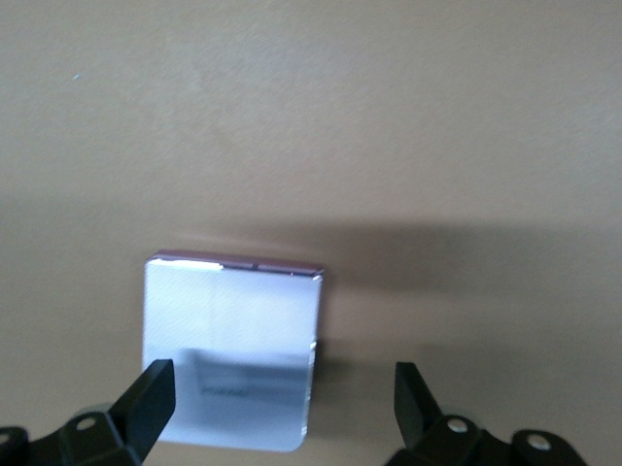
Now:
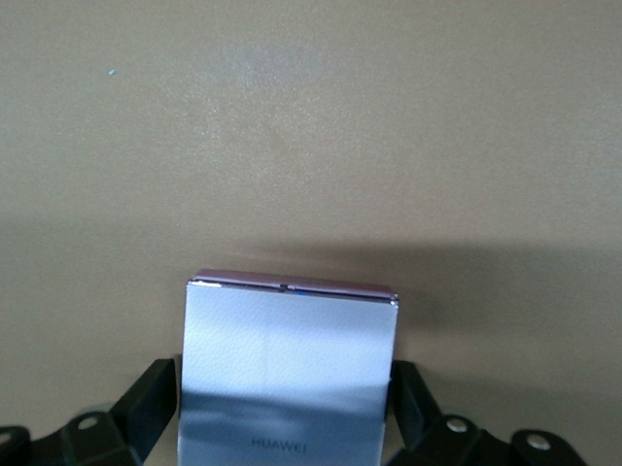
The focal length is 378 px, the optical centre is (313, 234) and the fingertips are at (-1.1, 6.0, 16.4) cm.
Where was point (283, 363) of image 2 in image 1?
[227, 326]
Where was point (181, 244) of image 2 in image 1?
[143, 227]
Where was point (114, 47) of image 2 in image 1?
[77, 54]
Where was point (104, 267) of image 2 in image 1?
[76, 247]
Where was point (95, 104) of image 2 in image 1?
[62, 105]
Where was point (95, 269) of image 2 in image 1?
[68, 249]
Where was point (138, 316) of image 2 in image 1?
[108, 289]
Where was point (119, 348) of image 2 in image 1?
[92, 316]
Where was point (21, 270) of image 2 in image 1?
[2, 250]
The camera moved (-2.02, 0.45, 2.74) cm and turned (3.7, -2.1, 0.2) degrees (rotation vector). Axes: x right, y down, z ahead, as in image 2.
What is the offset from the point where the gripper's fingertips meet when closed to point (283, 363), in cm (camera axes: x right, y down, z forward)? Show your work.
Match in image 1: (227, 326)
Lens distortion: small
Without the rotation = (227, 326) rotated by (-3.7, 2.1, -0.2) degrees = (240, 352)
Shift in x = 240 − 283 = -43 px
Pixels from centre = 240 − 313 = -73 px
Depth = (focal length × move right − pixels from centre × move ahead) ÷ shift = (378 × (-2.02) − (-73) × 2.74) ÷ (-43) = (-763.56 − (-200.02)) ÷ (-43) = -563.54 ÷ (-43) = 13.1 cm
Right of the camera = (x − centre x) × depth ÷ focal length = (283 − 313) × 13.1 ÷ 378 = -1.0 cm
Down from the camera = (y − centre y) × depth ÷ focal length = (363 − 234) × 13.1 ÷ 378 = 4.5 cm
Offset = (right, down, depth) − fingertips = (-1.0, 4.5, 13.1) − (-1.1, 6.0, 16.4) = (0.1, -1.5, -3.3) cm
If I closed now, would that point be between the fingertips? no
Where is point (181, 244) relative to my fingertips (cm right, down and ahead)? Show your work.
Match in image 1: (143, 227)
Lens distortion: small
Without the rotation = (143, 227) rotated by (-3.7, 2.1, -0.2) degrees = (159, 252)
Shift in x = 159 − 181 = -22 px
Pixels from centre = 159 − 313 = -154 px
Depth = (focal length × move right − pixels from centre × move ahead) ÷ shift = (378 × (-2.02) − (-154) × 2.74) ÷ (-22) = (-763.56 − (-421.96)) ÷ (-22) = -341.6 ÷ (-22) = 15.5 cm
Right of the camera = (x − centre x) × depth ÷ focal length = (181 − 313) × 15.5 ÷ 378 = -5.4 cm
Down from the camera = (y − centre y) × depth ÷ focal length = (244 − 234) × 15.5 ÷ 378 = 0.4 cm
Offset = (right, down, depth) − fingertips = (-5.4, 0.4, 15.5) − (-1.1, 6.0, 16.4) = (-4.3, -5.6, -0.9) cm
If I closed now, would that point be between the fingertips? no
